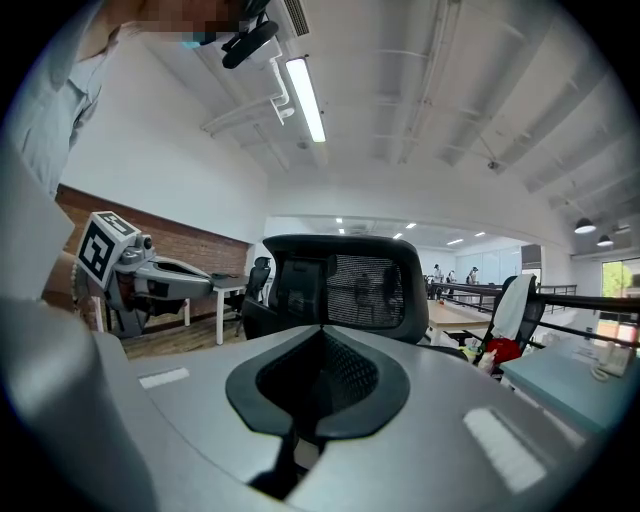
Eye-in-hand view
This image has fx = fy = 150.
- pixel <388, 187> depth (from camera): 3.041 m
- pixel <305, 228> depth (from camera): 4.662 m
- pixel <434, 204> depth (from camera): 2.812 m
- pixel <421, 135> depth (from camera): 2.113 m
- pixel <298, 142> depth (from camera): 2.498 m
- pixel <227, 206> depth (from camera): 2.582 m
